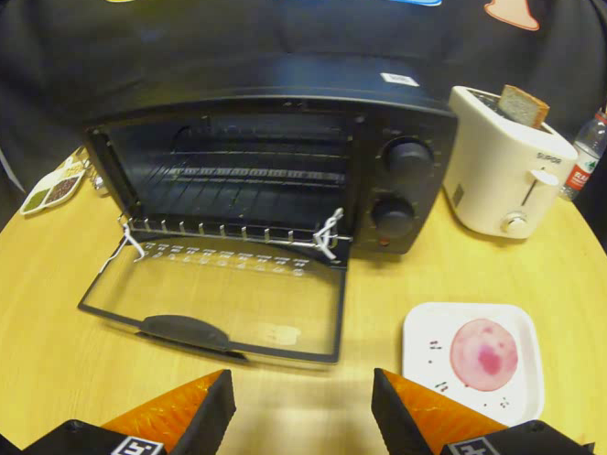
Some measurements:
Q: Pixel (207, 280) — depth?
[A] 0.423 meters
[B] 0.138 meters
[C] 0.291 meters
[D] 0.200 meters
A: [C] 0.291 meters
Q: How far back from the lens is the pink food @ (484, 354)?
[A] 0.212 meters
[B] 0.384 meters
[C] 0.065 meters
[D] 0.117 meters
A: [A] 0.212 meters
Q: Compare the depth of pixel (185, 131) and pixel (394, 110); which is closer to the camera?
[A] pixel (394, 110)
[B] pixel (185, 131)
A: [A] pixel (394, 110)
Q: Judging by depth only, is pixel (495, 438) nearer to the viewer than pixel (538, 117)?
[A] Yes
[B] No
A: [A] Yes
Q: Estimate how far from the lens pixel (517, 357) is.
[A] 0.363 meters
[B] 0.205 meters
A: [B] 0.205 meters
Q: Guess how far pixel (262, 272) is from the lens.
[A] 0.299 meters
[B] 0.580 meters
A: [A] 0.299 meters
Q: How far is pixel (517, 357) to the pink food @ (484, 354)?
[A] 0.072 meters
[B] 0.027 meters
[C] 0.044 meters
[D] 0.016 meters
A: [C] 0.044 meters
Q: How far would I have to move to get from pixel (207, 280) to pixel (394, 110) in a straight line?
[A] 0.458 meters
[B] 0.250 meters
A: [B] 0.250 meters
